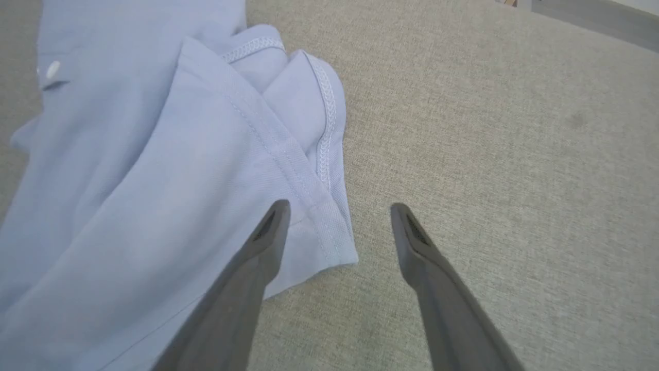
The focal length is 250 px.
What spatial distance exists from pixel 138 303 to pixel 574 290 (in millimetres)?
226

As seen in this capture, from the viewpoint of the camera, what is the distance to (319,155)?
150mm

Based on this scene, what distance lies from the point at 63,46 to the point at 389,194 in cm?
21.9

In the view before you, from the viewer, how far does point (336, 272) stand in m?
0.141

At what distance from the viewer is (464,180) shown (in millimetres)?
158

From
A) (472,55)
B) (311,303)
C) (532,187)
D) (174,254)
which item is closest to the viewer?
(174,254)

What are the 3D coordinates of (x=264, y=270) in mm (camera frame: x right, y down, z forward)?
(-21, 28, 81)

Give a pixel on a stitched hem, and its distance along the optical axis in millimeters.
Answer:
[324,129], 149 millimeters

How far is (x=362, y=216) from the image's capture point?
0.151 m

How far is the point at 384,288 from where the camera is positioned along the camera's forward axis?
138 millimetres

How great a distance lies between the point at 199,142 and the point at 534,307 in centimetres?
19.3

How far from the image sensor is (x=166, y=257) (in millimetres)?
112

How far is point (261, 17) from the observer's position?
0.214m

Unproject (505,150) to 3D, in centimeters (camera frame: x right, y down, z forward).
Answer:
(11.7, -2.2, 16.6)

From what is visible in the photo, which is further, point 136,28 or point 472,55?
point 472,55

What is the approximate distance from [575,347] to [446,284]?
12.8 cm

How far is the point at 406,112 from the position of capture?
17.7 cm

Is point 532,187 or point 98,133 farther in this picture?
point 532,187
